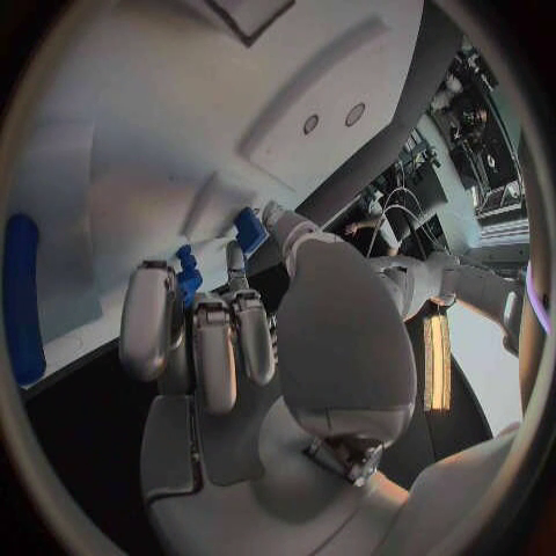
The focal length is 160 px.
estimated 3D distance, point 330,110 to point 350,129: 5.0 centimetres
extra camera distance point 226,228 compared to point 254,184: 2.1 centimetres
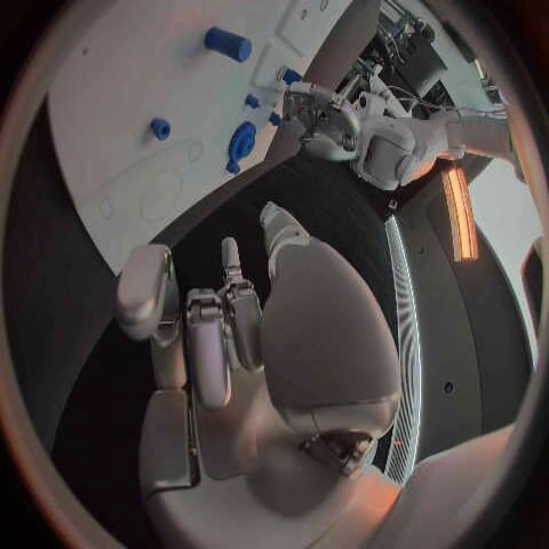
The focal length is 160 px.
estimated 3D distance, point 262,152 to point 216,136: 20.4 centimetres
extra camera distance point 262,152 compared to point 142,237: 18.7 centimetres
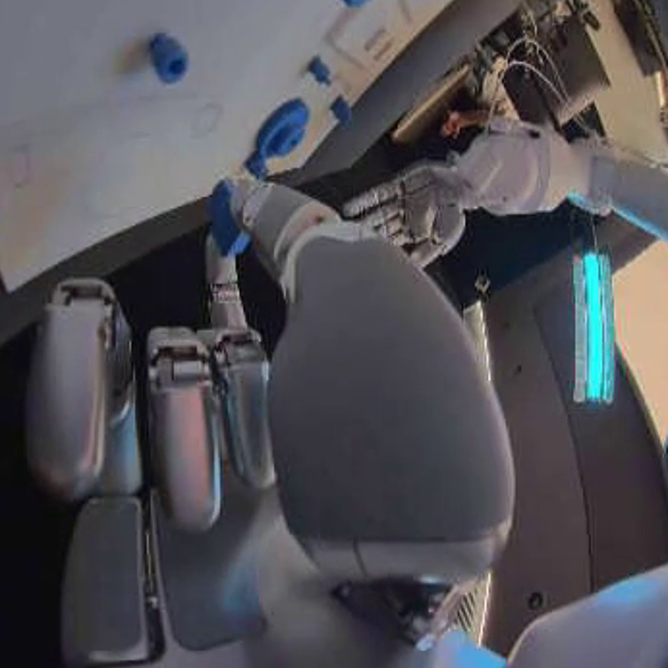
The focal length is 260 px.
estimated 3D distance, point 363,107 to point 344,14: 24.1 centimetres
extra camera distance point 487,269 compared to point 128,103: 266.8 centimetres
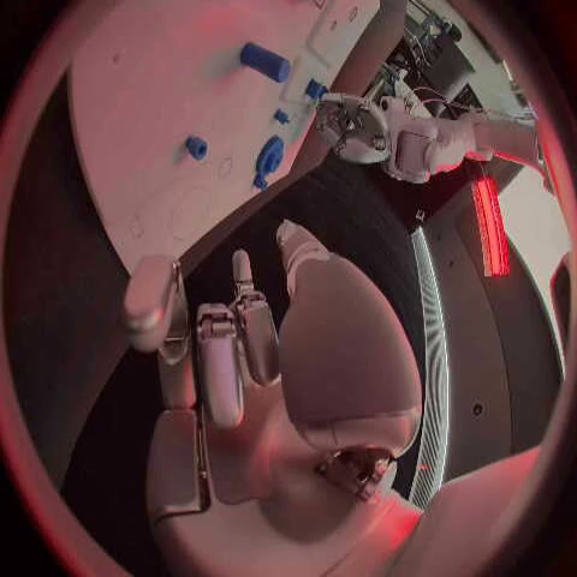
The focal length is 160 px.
estimated 3D distance, point 185,235 to point 311,155: 47.0 centimetres
